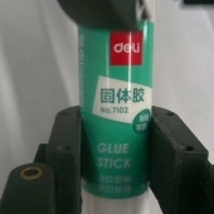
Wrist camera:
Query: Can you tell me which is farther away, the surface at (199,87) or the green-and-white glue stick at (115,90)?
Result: the surface at (199,87)
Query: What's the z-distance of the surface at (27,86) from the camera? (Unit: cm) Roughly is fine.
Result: about 14 centimeters
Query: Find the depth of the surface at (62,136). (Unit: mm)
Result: about 78 millimeters
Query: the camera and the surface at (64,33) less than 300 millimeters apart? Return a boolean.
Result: true
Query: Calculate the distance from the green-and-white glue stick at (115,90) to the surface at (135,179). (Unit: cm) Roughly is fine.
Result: about 3 centimeters
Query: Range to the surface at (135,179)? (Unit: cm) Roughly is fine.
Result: about 9 centimeters
